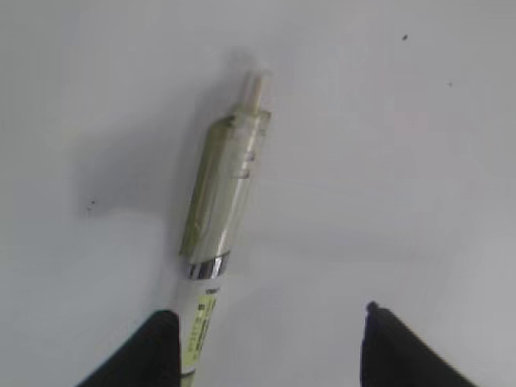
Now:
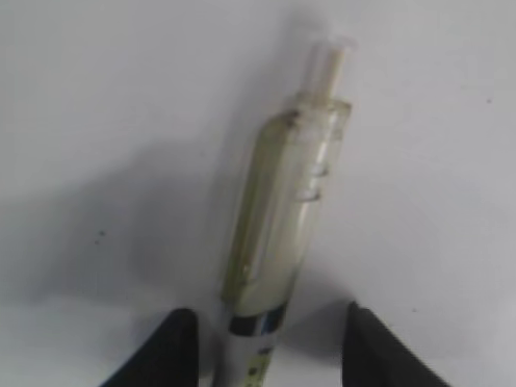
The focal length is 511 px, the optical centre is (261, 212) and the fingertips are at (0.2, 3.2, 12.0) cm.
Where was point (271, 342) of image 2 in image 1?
[217, 284]
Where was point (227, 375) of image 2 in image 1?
[180, 309]
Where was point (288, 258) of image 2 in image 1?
[228, 219]
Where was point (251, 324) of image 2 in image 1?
[201, 269]
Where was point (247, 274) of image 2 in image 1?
[198, 231]
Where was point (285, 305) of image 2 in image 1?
[228, 252]
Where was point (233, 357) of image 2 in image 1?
[187, 296]
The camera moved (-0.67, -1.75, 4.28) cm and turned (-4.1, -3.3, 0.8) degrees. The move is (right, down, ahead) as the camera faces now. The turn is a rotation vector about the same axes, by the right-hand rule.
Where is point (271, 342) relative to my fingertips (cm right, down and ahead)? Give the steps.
In image 1: (217, 284)
Lens distortion: small
With the camera's turn undone = (217, 284) rotated by (4.1, 3.3, -0.8) degrees = (248, 247)
Shift in y = 247 − 342 = -95 px
Pixels from centre = 247 − 212 = 35 px
Depth = (focal length × move down − pixels from centre × move ahead) ÷ shift = (511 × (-1.75) − 35 × 4.28) ÷ (-95) = (-894.25 − 149.8) ÷ (-95) = -1044.05 ÷ (-95) = 11.0 cm
Right of the camera = (x − centre x) × depth ÷ focal length = (271 − 261) × 11.0 ÷ 511 = 0.2 cm
Down from the camera = (y − centre y) × depth ÷ focal length = (342 − 212) × 11.0 ÷ 511 = 2.8 cm
From the fingertips = (right, down, depth) − fingertips = (0.2, 2.8, 11.0) − (0.2, 3.2, 12.0) = (0.0, -0.4, -1.0) cm
Would the fingertips close on that exact spot? yes
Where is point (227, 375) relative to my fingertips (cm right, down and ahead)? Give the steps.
In image 1: (180, 309)
Lens distortion: small
With the camera's turn undone = (180, 309) rotated by (4.1, 3.3, -0.8) degrees = (212, 272)
Shift in y = 272 − 375 = -103 px
Pixels from centre = 272 − 212 = 60 px
Depth = (focal length × move down − pixels from centre × move ahead) ÷ shift = (511 × (-1.75) − 60 × 4.28) ÷ (-103) = (-894.25 − 256.8) ÷ (-103) = -1151.05 ÷ (-103) = 11.2 cm
Right of the camera = (x − centre x) × depth ÷ focal length = (227 − 261) × 11.2 ÷ 511 = -0.7 cm
Down from the camera = (y − centre y) × depth ÷ focal length = (375 − 212) × 11.2 ÷ 511 = 3.6 cm
From the fingertips = (right, down, depth) − fingertips = (-0.7, 3.6, 11.2) − (0.2, 3.2, 12.0) = (-0.9, 0.4, -0.8) cm
Would the fingertips close on that exact spot? yes
